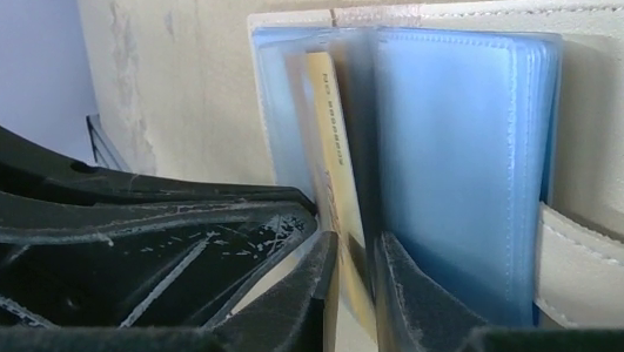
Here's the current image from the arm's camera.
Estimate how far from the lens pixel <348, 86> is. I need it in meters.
Roughly 0.14 m.
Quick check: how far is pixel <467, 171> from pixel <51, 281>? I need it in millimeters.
The distance is about 135 mm.
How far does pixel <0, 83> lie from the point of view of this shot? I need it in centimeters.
Approximately 62 cm.
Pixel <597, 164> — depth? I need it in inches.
It's about 4 in away.
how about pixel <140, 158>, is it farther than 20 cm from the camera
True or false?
True.
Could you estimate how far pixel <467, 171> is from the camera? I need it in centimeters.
Roughly 11 cm from the viewpoint.
